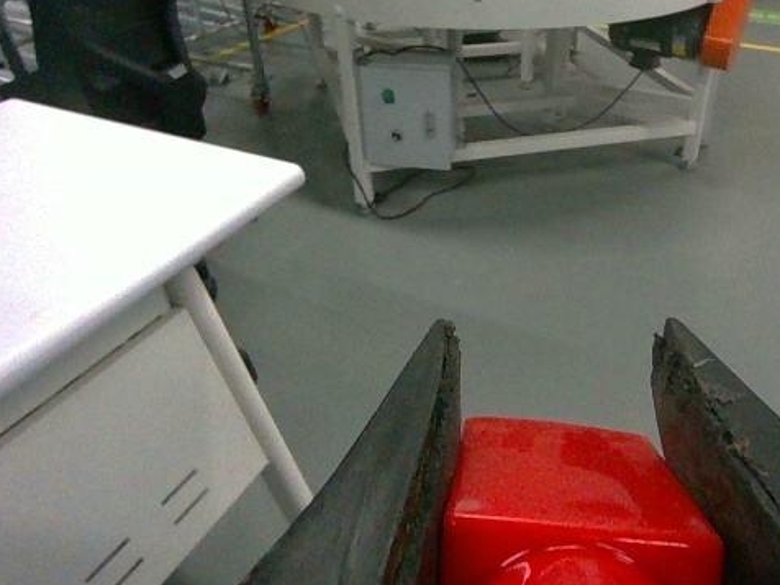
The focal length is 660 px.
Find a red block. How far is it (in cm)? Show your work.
Pixel: (580, 505)
Opposite edges: (448, 503), (695, 503)
Size in pixels = 695 - 448 = 247 px
Actual size ≈ 2.9 cm
Depth = focal length * actual size / size in pixels = 660 * 2.9 / 247 = 7.7 cm
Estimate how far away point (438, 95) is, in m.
1.85
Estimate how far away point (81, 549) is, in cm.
66.9
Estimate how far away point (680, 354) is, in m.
0.09
